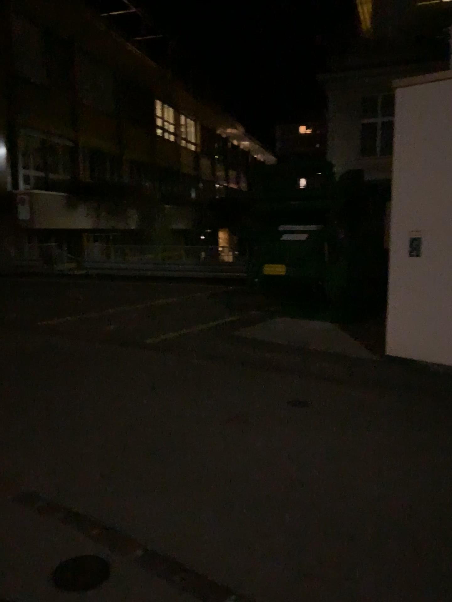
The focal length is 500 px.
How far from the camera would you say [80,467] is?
343 centimetres

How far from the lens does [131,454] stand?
12.0 ft

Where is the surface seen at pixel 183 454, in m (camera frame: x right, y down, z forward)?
(-0.30, 1.17, 3.68)

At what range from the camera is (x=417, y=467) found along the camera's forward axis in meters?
3.54

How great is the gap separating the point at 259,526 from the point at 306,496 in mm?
463

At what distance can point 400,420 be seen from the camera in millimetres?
4445

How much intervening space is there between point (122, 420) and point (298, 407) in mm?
1644

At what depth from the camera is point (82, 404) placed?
15.4ft

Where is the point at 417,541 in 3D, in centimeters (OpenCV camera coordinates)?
(103, 132, 269)

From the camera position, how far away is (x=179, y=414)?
14.8ft

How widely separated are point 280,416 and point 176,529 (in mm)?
1935

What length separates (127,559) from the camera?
2461 mm

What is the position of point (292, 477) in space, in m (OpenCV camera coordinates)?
(0.45, 1.22, 3.36)

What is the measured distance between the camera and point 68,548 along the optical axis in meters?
2.54

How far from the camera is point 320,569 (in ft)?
7.99
